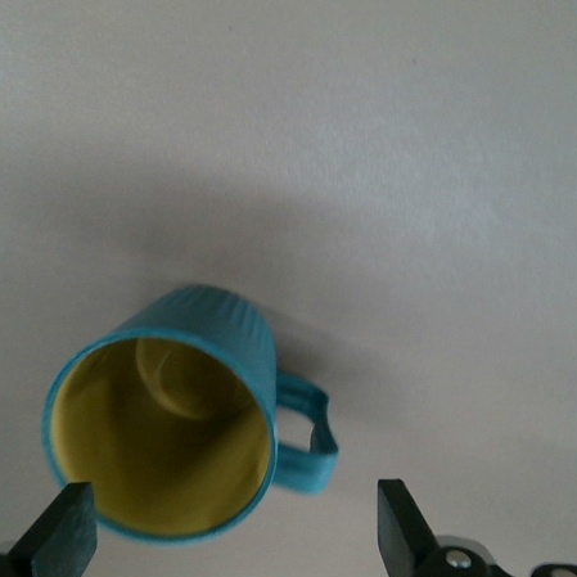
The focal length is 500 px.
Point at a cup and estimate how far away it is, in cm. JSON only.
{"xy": [161, 410], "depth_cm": 26.5}
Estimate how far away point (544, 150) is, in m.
0.230
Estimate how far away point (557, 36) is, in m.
0.219
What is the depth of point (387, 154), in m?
0.235
